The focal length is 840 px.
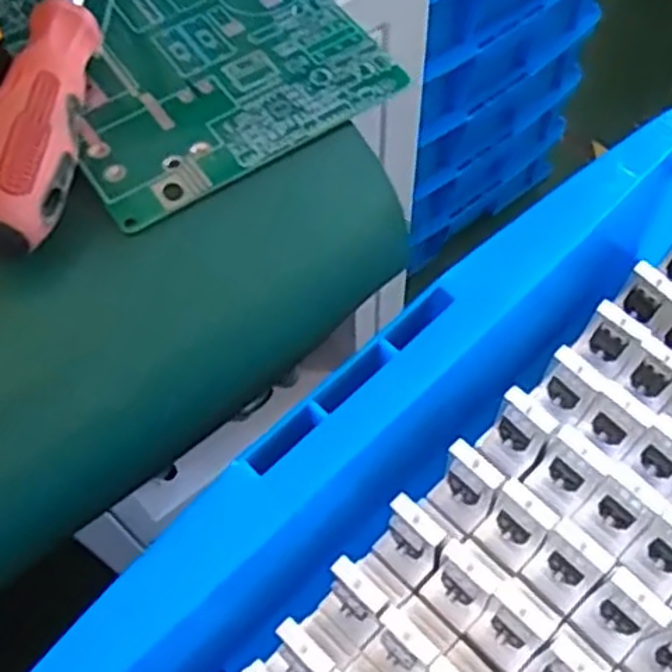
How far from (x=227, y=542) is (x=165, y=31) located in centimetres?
20.0

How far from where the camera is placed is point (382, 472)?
37.0 centimetres

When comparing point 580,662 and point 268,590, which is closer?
point 580,662

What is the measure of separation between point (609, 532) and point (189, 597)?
188 millimetres

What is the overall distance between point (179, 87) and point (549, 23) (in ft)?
2.776

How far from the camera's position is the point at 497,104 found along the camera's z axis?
1113 mm

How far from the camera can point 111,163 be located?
1.003ft

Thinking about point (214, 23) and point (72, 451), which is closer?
point (72, 451)

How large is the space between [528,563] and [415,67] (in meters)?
0.390

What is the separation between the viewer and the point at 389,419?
1.060ft

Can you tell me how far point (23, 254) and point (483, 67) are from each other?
85.5 cm

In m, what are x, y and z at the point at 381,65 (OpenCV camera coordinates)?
(0.018, -0.105, 0.324)

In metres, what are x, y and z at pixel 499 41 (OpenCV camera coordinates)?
(0.196, -0.354, 1.007)

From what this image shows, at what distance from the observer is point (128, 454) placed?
322 mm

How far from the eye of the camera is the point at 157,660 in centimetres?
29.4

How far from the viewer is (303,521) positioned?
32.0cm

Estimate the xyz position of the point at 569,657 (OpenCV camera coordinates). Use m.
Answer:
(0.086, 0.118, 0.306)

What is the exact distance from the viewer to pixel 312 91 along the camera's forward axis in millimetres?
317

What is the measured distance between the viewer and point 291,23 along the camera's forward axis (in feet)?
1.102

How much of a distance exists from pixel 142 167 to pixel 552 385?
0.669ft

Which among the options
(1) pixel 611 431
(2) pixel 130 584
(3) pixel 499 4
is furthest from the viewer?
(3) pixel 499 4

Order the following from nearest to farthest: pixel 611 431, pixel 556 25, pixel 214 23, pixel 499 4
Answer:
pixel 214 23, pixel 611 431, pixel 499 4, pixel 556 25

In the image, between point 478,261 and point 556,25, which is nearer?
point 478,261
